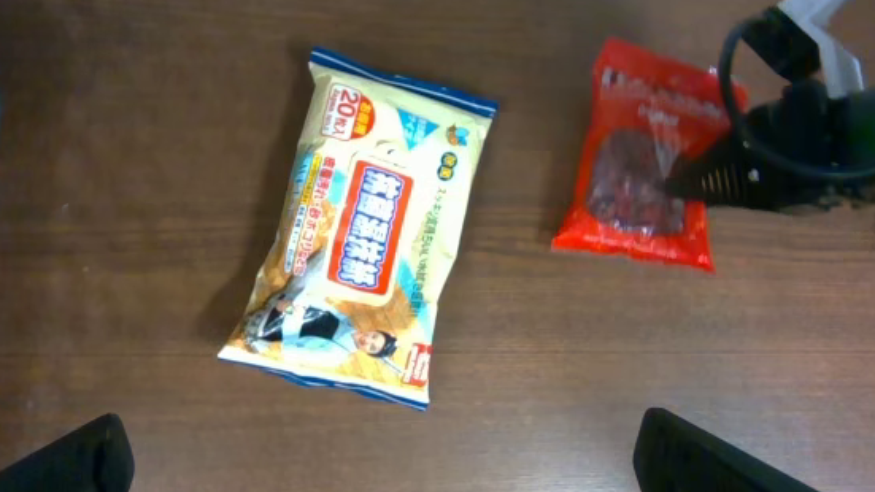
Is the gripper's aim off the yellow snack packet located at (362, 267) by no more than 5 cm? no
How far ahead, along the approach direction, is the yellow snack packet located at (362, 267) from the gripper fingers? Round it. approx. 23 cm
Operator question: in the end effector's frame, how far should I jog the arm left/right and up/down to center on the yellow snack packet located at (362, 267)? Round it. left 2 cm, down 8 cm
